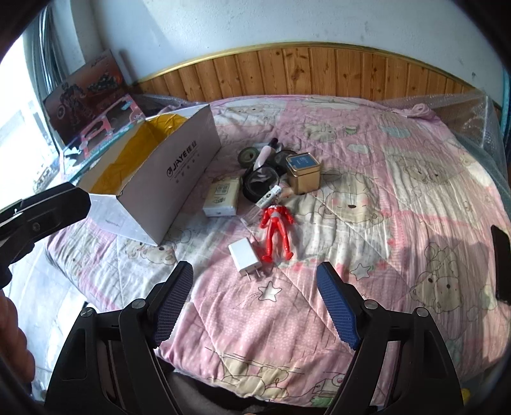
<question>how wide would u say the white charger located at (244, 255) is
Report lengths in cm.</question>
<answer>Probably around 3.0cm.</answer>
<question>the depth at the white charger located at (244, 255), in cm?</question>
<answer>Maybe 25.1cm.</answer>
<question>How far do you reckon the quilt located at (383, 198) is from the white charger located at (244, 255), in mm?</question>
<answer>That's roughly 255mm.</answer>
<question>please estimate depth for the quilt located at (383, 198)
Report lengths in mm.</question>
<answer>289mm from the camera.</answer>
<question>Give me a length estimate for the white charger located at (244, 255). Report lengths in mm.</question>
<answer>Approximately 47mm.</answer>
